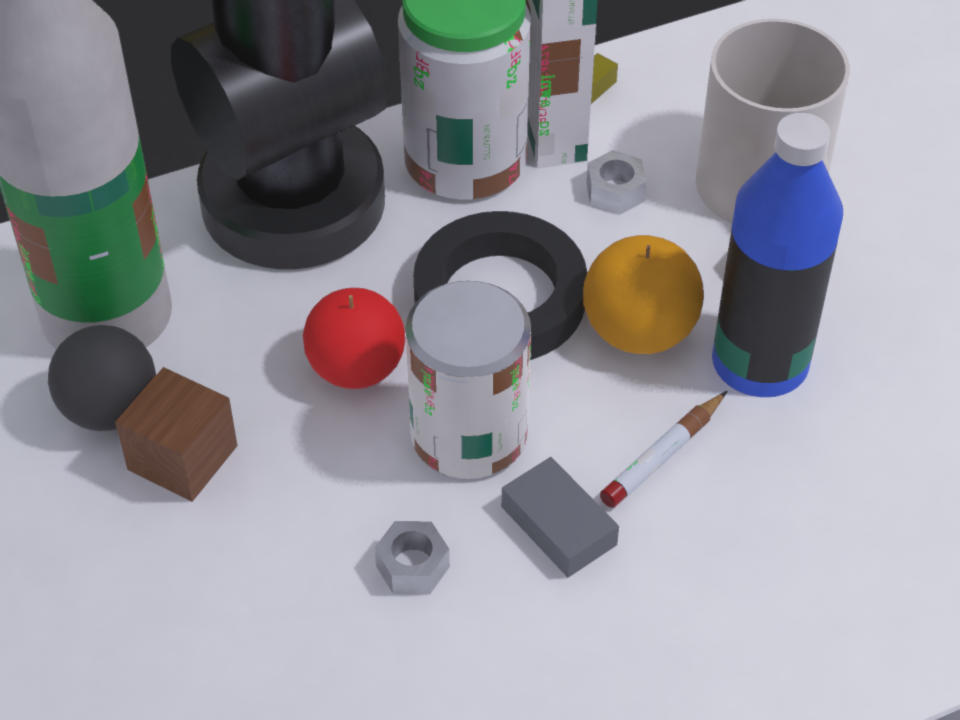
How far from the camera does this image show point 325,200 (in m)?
1.243

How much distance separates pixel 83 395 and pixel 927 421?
530mm

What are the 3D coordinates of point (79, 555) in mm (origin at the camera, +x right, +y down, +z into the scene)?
(-242, 118, 1104)

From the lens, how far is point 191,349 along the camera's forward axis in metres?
1.206

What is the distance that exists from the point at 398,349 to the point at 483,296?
0.094m

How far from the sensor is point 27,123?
1.034 meters

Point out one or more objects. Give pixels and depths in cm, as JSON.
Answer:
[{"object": "bottle", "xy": [779, 264], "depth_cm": 108.2}, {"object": "ball", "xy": [98, 375], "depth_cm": 111.5}]

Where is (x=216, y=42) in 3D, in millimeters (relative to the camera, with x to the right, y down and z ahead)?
(-165, -199, 1146)

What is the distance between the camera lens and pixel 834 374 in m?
1.192

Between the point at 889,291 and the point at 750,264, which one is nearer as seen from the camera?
the point at 750,264

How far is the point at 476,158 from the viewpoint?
125.4 cm

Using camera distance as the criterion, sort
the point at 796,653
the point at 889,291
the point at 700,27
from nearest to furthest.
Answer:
the point at 796,653
the point at 889,291
the point at 700,27

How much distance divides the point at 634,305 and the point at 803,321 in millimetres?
105

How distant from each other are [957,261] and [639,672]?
1.301ft

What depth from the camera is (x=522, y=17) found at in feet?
3.925

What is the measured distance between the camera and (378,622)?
1075 millimetres

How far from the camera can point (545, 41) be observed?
4.004ft

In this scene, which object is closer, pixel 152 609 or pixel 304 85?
pixel 152 609
